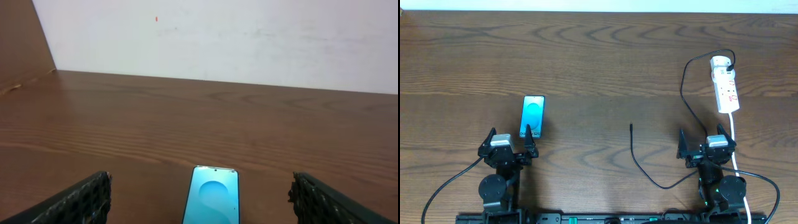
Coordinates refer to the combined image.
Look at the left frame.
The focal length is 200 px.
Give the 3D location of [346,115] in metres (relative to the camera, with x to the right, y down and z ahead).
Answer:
(0.346, 0.007, 0.474)

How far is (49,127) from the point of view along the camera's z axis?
397mm

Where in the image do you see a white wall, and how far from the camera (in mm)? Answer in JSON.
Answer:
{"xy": [217, 37], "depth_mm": 554}

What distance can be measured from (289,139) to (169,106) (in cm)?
27.2

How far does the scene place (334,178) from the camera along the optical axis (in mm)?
311

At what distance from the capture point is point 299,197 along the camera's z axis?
9.4 cm

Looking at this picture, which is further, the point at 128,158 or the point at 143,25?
the point at 143,25

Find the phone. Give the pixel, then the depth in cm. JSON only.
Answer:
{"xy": [212, 199], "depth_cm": 26.8}

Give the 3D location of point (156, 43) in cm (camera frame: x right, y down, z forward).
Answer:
(-12.6, -19.8, 57.8)

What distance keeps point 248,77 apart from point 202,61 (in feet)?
0.471

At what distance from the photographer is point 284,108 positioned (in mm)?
495

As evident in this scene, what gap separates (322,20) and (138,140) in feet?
1.747

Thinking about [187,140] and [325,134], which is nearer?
[187,140]

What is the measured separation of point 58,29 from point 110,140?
44.0 centimetres

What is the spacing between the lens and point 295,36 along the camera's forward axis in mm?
536

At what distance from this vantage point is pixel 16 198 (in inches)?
10.49

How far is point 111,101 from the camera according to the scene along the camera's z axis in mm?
493

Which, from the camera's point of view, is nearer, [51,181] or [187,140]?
[51,181]

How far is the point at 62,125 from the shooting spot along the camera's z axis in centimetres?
40.5
